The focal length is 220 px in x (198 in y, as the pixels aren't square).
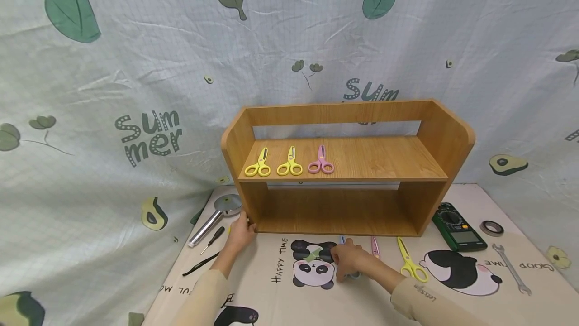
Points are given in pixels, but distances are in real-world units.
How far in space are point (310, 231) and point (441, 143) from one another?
1.428ft

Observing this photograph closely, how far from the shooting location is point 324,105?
572 mm

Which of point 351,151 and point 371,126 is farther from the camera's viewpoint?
point 371,126

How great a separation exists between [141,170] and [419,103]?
2.269 ft

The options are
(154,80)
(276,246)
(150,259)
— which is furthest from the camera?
(276,246)

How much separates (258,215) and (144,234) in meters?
0.317

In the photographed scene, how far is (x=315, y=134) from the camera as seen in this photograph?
68.0 cm

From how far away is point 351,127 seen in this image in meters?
0.647

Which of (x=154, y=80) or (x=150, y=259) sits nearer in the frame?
(x=154, y=80)

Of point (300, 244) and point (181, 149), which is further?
point (300, 244)

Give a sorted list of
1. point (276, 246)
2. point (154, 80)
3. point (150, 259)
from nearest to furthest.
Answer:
point (154, 80) → point (150, 259) → point (276, 246)

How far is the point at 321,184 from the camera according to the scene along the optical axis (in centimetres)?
82.4

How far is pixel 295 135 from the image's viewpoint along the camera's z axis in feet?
2.211

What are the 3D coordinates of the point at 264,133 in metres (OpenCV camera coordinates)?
(-0.086, -0.103, 0.682)

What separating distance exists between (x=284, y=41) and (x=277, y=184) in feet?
1.762

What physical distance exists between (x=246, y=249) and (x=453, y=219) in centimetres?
61.7

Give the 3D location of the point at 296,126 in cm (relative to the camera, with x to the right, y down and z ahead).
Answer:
(1.2, -12.3, 65.2)

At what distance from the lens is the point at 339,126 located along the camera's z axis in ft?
2.145

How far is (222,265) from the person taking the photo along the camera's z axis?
0.465m

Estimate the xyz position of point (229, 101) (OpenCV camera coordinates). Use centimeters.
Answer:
(-16.8, -18.4, 58.3)

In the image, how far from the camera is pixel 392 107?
564 millimetres

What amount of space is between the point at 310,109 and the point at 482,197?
664 mm

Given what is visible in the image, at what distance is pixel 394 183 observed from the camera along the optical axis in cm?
77.4
